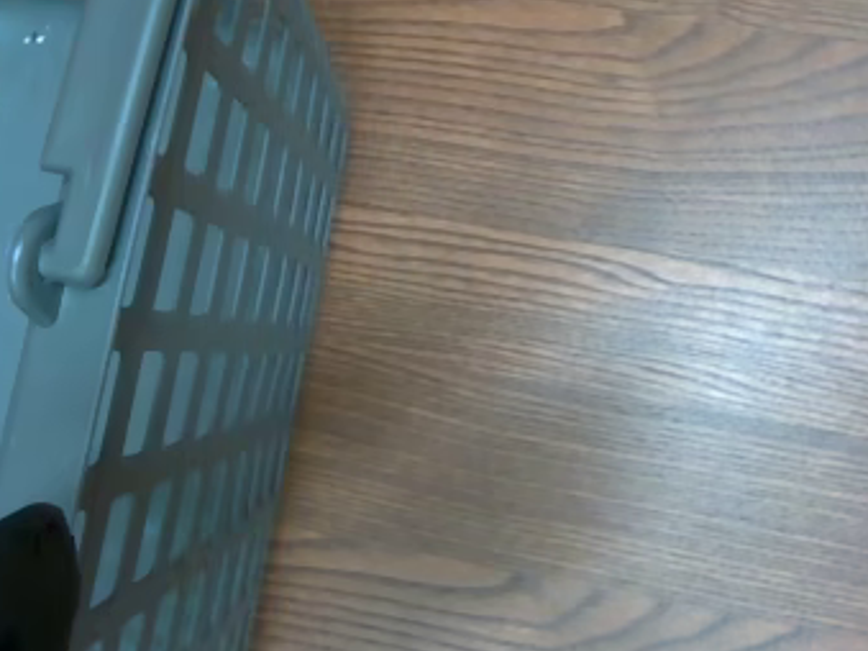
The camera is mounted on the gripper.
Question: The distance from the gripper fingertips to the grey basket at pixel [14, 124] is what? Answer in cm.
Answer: 44.6

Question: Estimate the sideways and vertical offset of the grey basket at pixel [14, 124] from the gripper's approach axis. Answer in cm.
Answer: 26.0 to the left and 5.8 down

